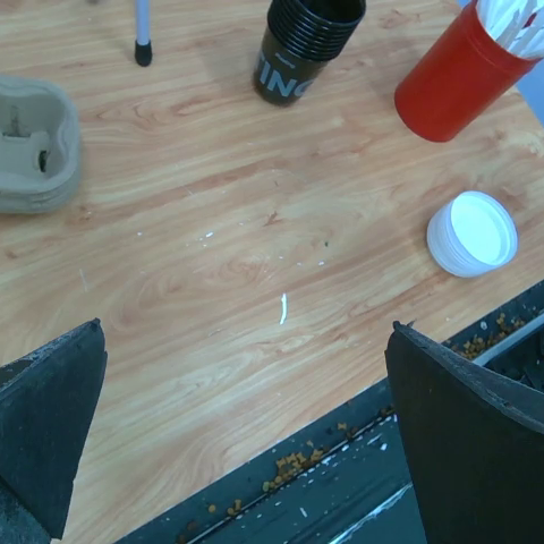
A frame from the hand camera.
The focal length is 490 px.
Q: Which side of the fingers is the cup @ (313, 25) on, and how far over? Answer in a sentence.
A: It comes to 61 millimetres right.
Q: What's the approach-axis offset to the cup @ (313, 25) from the fingertips? Tell me briefly.
A: Around 408 millimetres forward.
